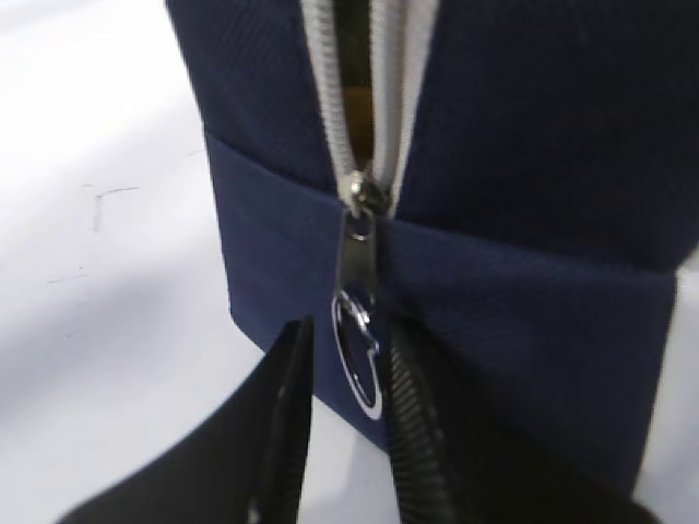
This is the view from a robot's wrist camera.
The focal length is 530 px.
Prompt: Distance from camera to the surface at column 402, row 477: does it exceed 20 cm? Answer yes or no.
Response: no

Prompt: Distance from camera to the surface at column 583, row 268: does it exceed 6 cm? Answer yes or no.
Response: yes

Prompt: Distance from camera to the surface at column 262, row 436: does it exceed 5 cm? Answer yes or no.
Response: yes

